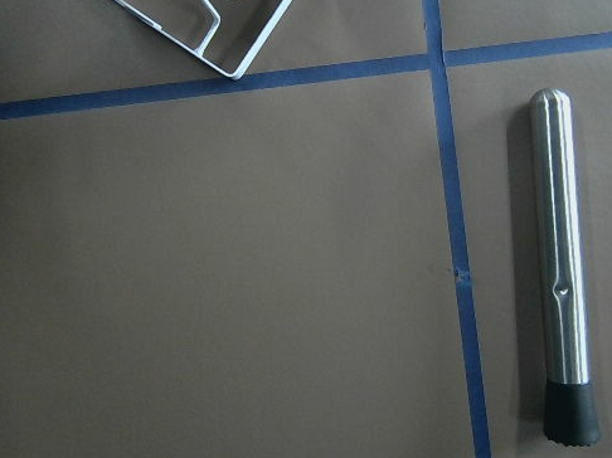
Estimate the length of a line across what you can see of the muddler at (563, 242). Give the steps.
True span ≈ 21.3 cm
Edge pixels: (557, 89), (573, 446)
Span in pixels = √((573 − 557)² + (446 − 89)²) = 357 px
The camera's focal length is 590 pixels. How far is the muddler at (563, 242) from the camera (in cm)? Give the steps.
Distance = focal length × true span / span in pixels = 590 × 21.3 / 357 = 35.2 cm
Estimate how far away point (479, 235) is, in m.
0.358
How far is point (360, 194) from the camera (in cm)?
35.6
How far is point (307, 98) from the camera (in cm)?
35.5
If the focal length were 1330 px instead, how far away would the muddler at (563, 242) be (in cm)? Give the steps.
Distance = focal length × true span / span in pixels = 1330 × 21.3 / 357 = 79.4 cm
